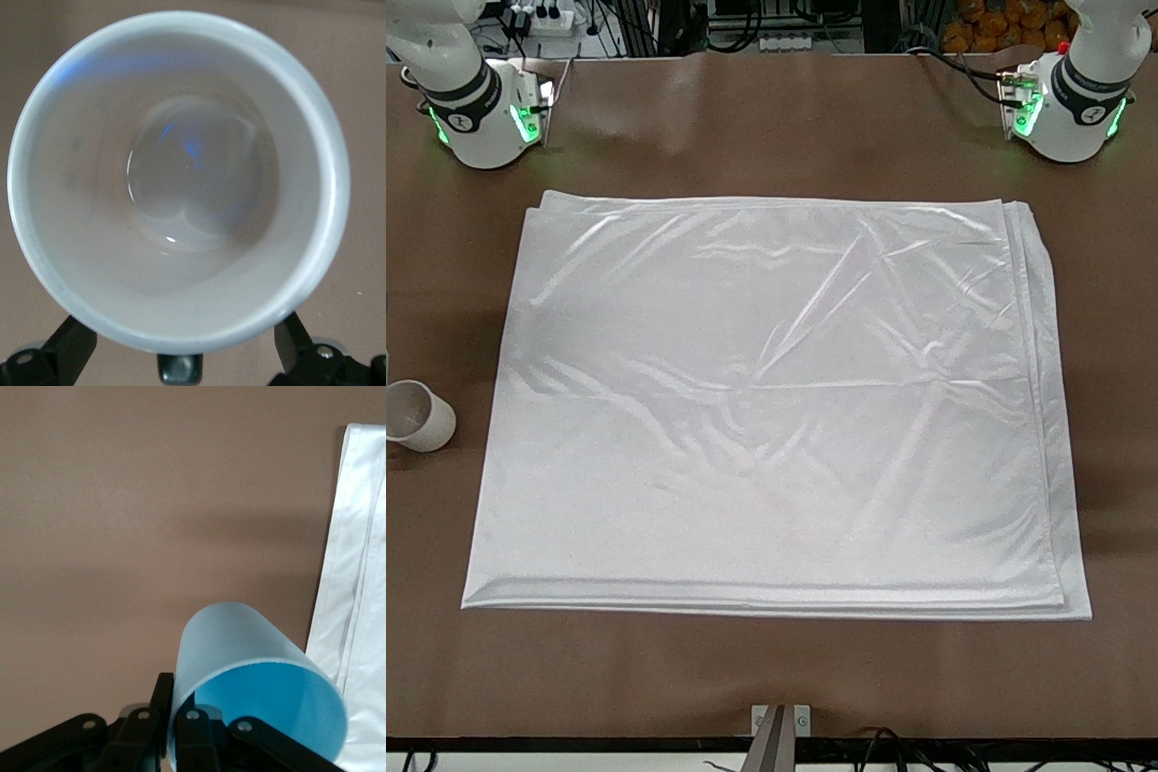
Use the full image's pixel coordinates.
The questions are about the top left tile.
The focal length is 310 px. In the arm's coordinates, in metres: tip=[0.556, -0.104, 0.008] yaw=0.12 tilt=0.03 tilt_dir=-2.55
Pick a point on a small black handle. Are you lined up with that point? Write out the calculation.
Small black handle: at (180, 367)
Spot straight below the gripper: (185, 307)
Offset right in the picture: about 0.002 m
Offset up in the picture: about 0.002 m
Picture right, in the arm's axes = (cos(yaw), sin(yaw)) = (cos(0.12), sin(0.12)) = (0.993, 0.120)
Picture up, in the arm's axes = (-sin(yaw), cos(yaw)) = (-0.120, 0.993)
Move = offset right * picture right + offset up * picture up = 0.002 * (0.993, 0.120) + 0.002 * (-0.120, 0.993) = (0.002, 0.002) m
Target = tip + move = (0.556, -0.104) + (0.002, 0.002) = (0.558, -0.102) m
Length of the move = sqrt(0.002^2 + 0.002^2) = 0.003 m
Lined up (within 0.02 m)? 0.003 < 0.02, so yes
